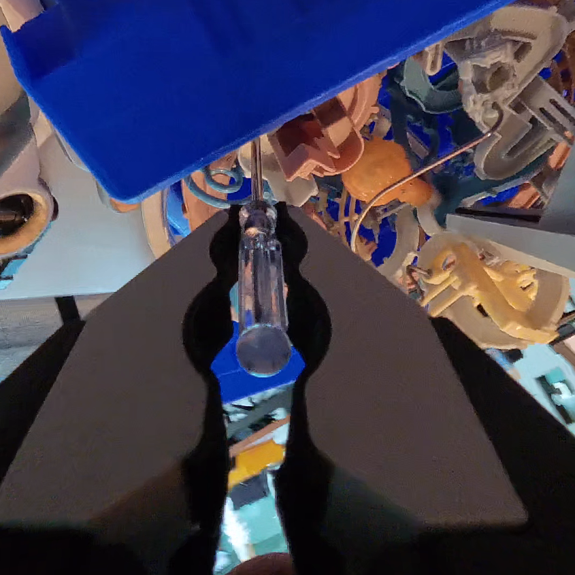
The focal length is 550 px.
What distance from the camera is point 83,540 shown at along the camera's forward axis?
62 millimetres

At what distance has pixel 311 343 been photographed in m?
0.10

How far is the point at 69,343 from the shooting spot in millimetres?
87

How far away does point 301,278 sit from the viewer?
0.10 meters

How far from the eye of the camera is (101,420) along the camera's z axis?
75 mm

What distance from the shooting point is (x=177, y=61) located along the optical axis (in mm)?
137

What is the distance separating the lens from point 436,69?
0.17m

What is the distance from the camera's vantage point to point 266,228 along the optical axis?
0.13 metres

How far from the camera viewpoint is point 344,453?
73mm
